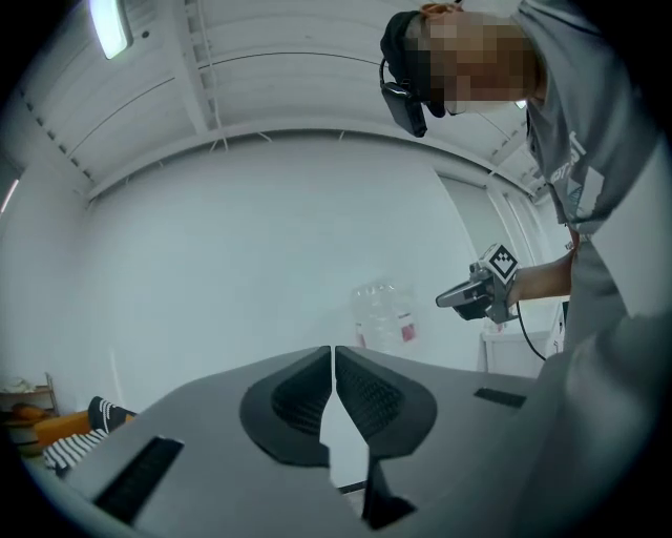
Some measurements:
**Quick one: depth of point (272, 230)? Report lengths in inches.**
33.0 inches.

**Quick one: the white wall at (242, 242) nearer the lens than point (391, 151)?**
Yes.

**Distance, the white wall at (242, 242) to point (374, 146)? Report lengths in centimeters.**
139.5 centimeters.

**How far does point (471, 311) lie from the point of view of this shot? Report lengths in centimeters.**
29.9 centimeters.

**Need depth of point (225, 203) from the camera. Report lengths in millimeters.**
835 millimeters.

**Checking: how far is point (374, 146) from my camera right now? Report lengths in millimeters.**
1232 millimeters.

